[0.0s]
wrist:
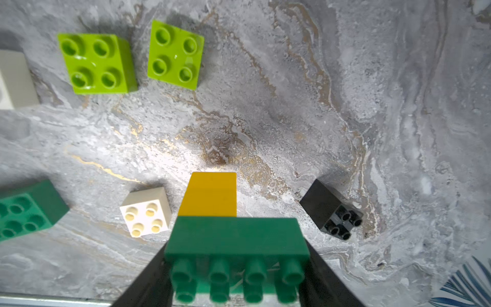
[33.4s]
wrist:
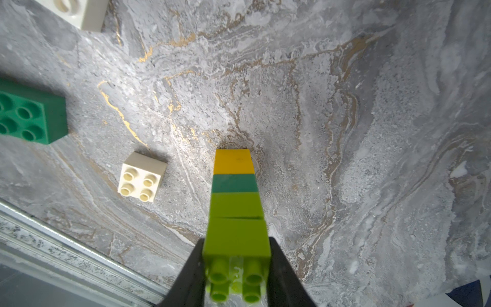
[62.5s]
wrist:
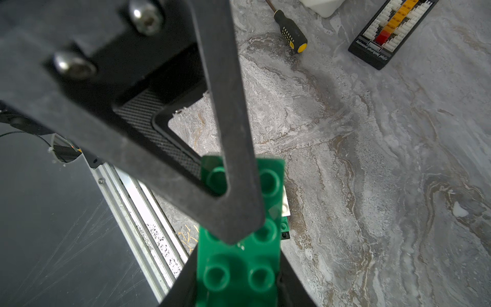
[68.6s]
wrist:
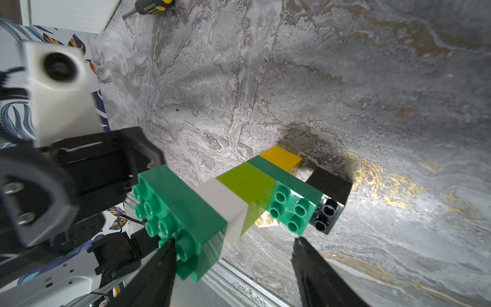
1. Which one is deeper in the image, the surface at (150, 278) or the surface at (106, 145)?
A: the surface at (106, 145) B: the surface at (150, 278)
A: the surface at (106, 145)
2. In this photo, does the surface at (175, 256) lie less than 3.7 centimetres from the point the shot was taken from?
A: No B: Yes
A: No
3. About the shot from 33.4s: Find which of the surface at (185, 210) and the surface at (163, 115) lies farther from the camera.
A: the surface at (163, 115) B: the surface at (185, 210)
B: the surface at (185, 210)
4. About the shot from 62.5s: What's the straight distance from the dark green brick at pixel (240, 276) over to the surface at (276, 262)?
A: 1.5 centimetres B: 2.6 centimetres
A: 1.5 centimetres
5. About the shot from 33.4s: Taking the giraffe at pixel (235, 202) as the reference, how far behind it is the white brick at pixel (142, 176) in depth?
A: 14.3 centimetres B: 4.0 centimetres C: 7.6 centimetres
B: 4.0 centimetres
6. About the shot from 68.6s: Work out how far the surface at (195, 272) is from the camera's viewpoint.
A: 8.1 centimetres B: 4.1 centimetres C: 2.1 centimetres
A: 8.1 centimetres
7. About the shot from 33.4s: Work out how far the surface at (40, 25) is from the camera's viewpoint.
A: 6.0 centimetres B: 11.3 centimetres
B: 11.3 centimetres
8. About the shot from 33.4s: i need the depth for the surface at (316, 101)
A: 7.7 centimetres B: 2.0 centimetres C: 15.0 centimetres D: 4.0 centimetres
C: 15.0 centimetres
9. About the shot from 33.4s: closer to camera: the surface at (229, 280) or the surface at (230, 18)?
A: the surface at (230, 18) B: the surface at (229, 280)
B: the surface at (229, 280)
